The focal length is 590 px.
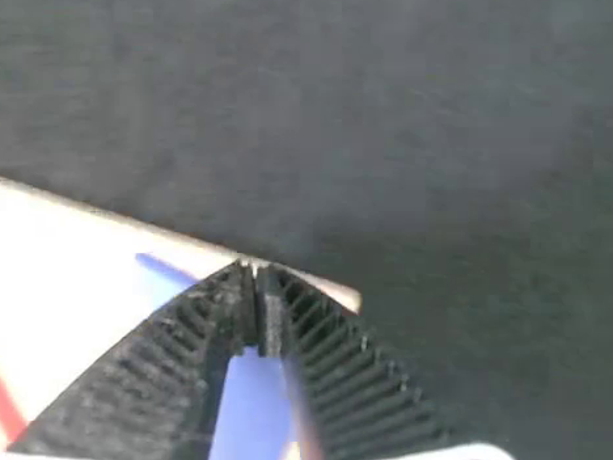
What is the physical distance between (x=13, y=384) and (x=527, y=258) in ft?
0.412

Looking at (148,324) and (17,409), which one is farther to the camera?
(17,409)

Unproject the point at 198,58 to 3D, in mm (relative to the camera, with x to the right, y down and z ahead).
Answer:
(-25, -40, 136)

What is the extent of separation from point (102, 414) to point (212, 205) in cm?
6.3

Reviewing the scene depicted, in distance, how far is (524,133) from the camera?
137 mm

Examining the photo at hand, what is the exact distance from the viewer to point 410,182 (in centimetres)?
13.9

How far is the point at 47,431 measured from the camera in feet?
0.271

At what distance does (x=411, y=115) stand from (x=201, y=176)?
0.168 feet

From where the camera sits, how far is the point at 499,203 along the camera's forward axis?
139mm

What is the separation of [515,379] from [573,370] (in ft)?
0.044

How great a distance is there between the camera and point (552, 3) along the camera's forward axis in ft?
0.441

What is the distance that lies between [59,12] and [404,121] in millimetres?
84

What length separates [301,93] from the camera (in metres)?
0.137

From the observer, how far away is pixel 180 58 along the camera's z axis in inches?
5.37

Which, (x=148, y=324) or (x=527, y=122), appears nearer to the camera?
(x=148, y=324)

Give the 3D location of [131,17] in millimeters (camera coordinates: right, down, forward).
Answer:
(-41, -49, 136)

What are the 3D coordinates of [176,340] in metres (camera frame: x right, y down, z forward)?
(-0.022, 0.019, 0.102)

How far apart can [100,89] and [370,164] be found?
6.6cm

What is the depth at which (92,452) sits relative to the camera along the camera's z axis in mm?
80

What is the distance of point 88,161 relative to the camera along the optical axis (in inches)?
5.48

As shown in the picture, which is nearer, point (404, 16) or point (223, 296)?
point (223, 296)
